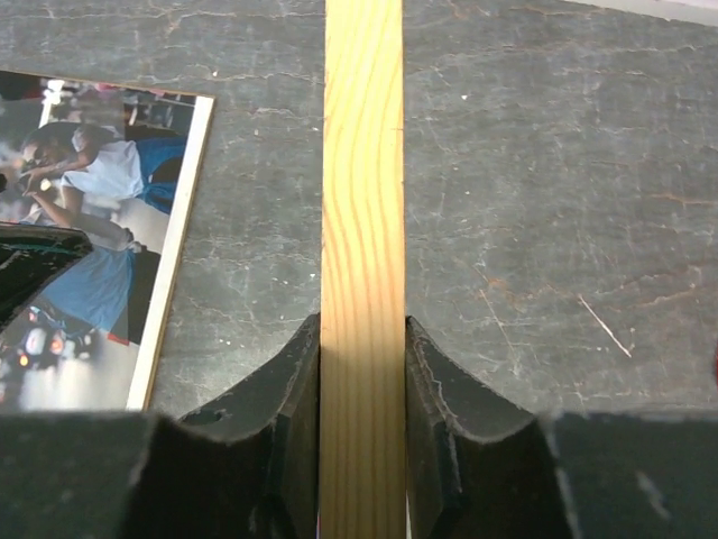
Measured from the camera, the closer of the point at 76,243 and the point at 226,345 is the point at 76,243.
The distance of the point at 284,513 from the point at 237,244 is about 16.5 inches.
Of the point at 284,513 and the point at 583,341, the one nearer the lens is the point at 284,513.
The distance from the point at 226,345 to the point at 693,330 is 16.7 inches.
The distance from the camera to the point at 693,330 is 16.6 inches.
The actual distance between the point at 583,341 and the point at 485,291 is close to 3.8 inches.
